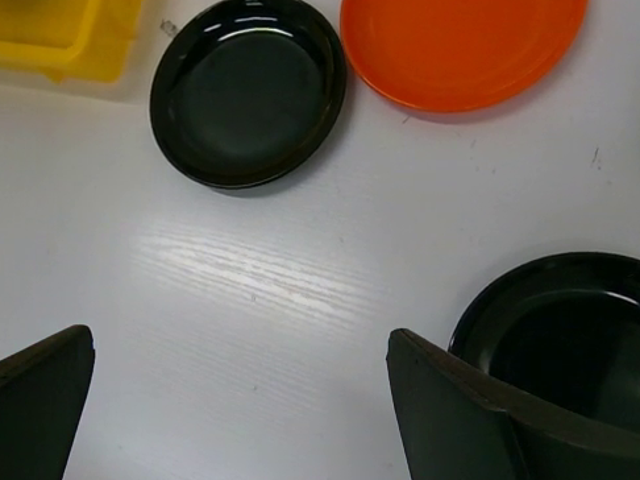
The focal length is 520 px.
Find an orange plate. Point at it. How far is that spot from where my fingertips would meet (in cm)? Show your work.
Where the fingertips would meet: at (237, 338), depth ≈ 14.9 cm
Orange plate: at (444, 34), depth ≈ 34.5 cm
Forward = object depth - fingertip depth = 34.5 - 14.9 = 19.6 cm
Right of the fingertips ≈ 13.1 cm
Down from the fingertips ≈ -17.8 cm
Distance = √(forward² + right² + down²) = √(19.6² + 13.1² + (-17.8)²) = 29.5 cm
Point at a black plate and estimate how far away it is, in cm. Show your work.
Position in the image: (248, 96)
Opposite edges: (174, 165), (323, 15)
Size in the image = √((323 - 174)² + (165 - 15)²) = 211 px
True size ≈ 14.8 cm
Depth = focal length × true size / size in the image = 520 × 14.8 / 211 = 36.5 cm
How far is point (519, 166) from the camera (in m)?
0.322
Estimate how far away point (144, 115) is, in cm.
41.6
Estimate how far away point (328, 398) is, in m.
0.339
